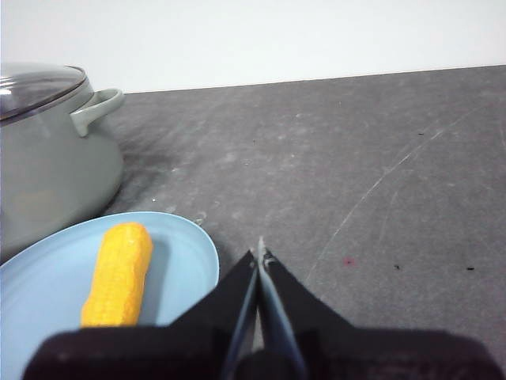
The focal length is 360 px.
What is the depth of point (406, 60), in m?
0.68
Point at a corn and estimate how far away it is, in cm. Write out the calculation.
Pixel: (120, 271)
Endpoints: (93, 271), (145, 283)
Size in pixels = sqrt((145 - 93)**2 + (283 - 271)**2) = 53 px
Actual size ~ 3.9 cm
Distance from the camera = focal length * actual size / size in pixels = 360 * 3.9 / 53 = 26.5 cm
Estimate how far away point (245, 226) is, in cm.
35.3
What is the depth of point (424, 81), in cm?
63.7
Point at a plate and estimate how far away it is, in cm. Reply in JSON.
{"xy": [181, 245], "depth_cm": 32.7}
